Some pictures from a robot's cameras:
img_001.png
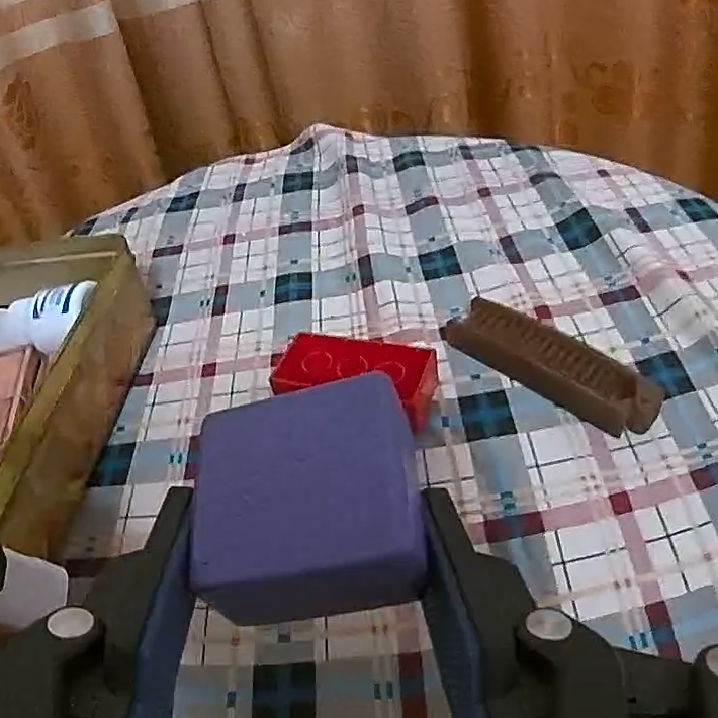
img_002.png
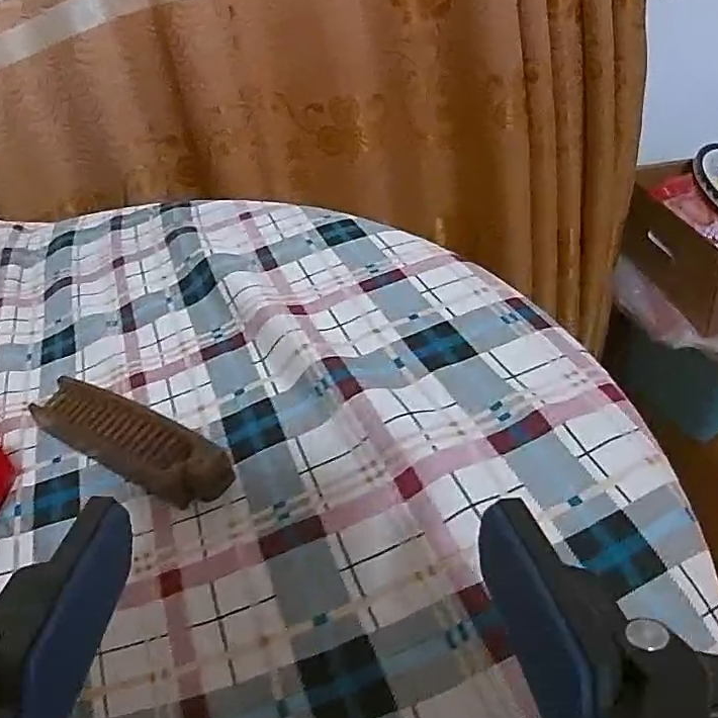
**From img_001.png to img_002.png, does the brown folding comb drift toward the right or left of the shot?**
left

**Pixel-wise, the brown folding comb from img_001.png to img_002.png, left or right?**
left

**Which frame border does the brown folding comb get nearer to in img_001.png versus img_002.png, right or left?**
right

